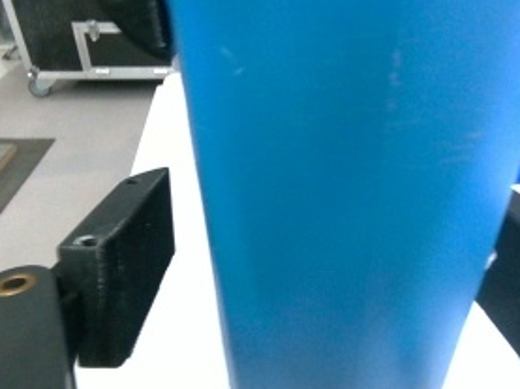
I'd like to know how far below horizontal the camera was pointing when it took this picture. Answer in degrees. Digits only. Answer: 39
